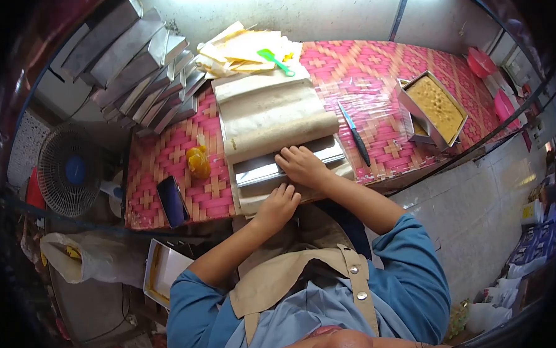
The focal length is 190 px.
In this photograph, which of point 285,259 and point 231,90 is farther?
point 231,90

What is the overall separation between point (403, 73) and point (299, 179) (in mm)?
635

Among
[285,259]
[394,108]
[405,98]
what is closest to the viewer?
[285,259]

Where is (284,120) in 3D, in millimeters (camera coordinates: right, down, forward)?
(19, -154, 532)

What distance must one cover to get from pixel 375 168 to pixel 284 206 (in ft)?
0.901

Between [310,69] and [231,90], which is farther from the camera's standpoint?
[310,69]

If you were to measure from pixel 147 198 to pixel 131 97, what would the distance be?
316mm

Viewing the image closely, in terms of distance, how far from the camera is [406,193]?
3.564ft

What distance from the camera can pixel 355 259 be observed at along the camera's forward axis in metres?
0.283

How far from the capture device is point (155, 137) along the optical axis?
56.7 cm

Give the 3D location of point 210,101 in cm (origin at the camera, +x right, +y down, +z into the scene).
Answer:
(-23.1, -24.7, 58.8)

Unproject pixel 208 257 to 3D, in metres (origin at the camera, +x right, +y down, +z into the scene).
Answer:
(-0.142, 0.171, 0.347)

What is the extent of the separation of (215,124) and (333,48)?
0.553 m

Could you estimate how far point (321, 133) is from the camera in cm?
47.6

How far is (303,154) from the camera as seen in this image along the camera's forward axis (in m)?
0.443

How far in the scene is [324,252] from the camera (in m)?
0.314

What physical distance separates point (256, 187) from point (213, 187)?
0.122m

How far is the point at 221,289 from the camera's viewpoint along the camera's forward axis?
14.18 inches

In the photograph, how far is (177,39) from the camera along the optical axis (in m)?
0.388

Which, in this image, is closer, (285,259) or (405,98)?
(285,259)

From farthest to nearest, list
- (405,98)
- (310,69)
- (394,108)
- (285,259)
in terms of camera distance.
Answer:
(310,69), (394,108), (405,98), (285,259)

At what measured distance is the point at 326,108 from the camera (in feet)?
1.770

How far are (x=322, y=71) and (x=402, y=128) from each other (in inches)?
13.23
